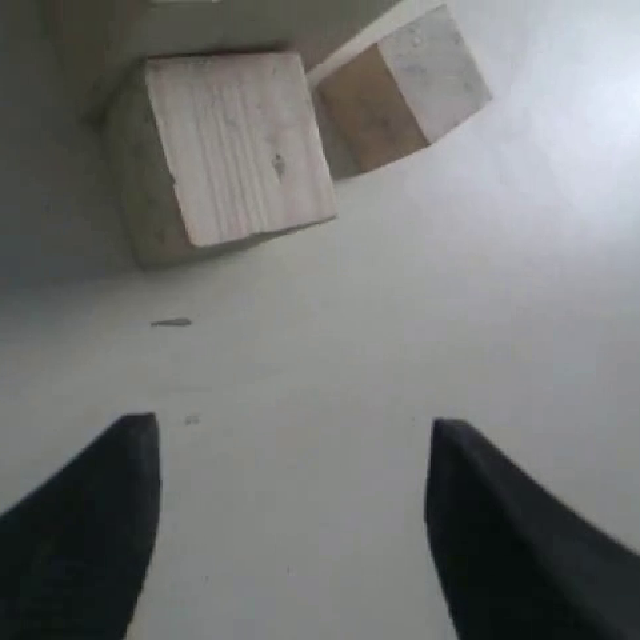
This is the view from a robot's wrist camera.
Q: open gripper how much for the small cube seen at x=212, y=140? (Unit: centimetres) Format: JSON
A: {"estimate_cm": 6.4}
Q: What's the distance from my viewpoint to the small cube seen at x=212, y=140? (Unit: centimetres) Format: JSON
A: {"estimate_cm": 17.8}
